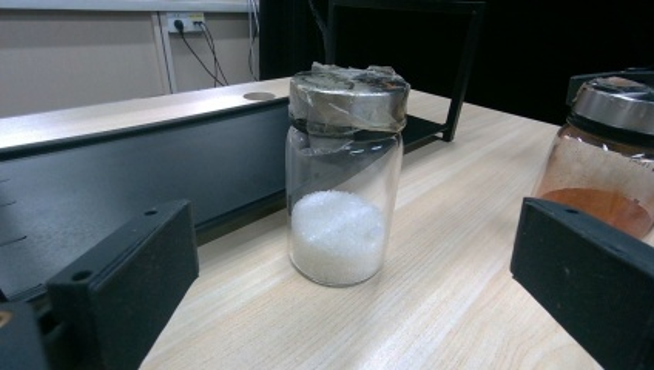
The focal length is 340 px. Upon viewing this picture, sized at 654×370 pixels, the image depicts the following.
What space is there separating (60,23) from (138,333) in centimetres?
159.6

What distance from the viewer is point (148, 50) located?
4.702ft

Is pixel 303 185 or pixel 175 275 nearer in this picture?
pixel 175 275

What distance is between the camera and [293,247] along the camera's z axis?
0.611ft

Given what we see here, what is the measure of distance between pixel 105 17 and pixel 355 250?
157.6 cm

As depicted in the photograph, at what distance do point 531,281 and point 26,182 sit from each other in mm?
322

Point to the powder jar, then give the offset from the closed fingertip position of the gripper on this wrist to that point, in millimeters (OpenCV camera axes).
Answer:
(610, 147), offset (126, -26, 45)

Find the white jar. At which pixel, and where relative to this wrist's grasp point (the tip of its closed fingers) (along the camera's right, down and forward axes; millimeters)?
(344, 176), offset (-2, -12, 40)

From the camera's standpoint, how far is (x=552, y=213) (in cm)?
8.2

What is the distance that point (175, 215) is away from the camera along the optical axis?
8.3 centimetres

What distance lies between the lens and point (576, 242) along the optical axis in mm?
74

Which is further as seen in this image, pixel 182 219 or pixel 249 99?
pixel 249 99

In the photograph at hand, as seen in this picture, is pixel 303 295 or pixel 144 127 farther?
pixel 144 127

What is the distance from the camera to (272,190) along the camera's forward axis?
0.823 ft

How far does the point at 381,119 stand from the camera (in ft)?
0.469

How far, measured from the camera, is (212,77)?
1665 millimetres

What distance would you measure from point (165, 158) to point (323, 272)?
0.641 ft

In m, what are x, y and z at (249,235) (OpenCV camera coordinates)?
(-0.051, 0.032, 0.219)

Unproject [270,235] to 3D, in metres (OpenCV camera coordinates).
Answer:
(-0.037, 0.032, 0.220)
